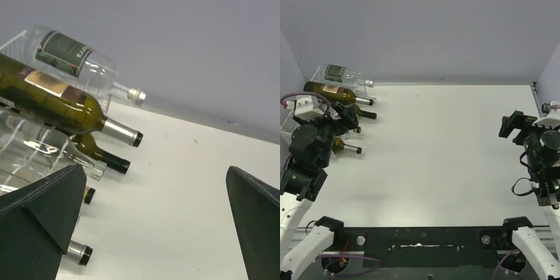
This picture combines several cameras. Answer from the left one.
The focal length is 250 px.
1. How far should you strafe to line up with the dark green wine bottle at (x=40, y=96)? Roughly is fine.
8 in to the left.
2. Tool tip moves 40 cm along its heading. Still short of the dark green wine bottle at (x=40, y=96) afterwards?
No.
